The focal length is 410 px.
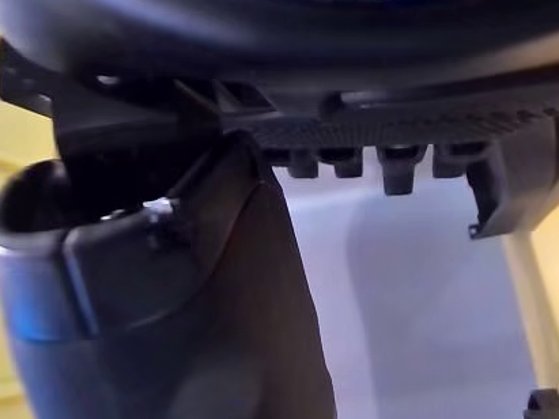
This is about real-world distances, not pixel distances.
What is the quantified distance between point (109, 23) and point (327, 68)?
2.8 cm

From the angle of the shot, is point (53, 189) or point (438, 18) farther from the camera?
point (53, 189)

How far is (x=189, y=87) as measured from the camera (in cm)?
6.5

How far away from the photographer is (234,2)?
50 mm

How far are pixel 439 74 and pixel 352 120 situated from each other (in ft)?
0.059

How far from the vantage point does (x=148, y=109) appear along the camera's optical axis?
67mm

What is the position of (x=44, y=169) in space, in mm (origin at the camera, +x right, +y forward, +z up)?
(-38, 72, 7)

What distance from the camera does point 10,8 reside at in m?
0.057

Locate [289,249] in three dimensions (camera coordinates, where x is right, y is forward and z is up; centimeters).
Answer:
(0.2, 8.1, -0.8)

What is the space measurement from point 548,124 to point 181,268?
0.122 m

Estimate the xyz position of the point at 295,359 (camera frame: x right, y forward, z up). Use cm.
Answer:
(0.3, 7.7, -2.8)

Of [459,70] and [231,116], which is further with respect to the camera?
[231,116]

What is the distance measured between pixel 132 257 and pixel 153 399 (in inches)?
0.82

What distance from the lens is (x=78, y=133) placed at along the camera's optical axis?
0.229ft

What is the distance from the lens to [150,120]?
0.067 metres

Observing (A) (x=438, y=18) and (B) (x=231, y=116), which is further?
(B) (x=231, y=116)

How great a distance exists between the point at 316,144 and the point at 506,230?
96 mm

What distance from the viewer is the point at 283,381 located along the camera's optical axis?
0.070 metres

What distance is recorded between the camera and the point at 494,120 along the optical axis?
0.064 metres

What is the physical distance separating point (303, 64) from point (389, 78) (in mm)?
11

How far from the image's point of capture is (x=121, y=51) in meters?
0.058
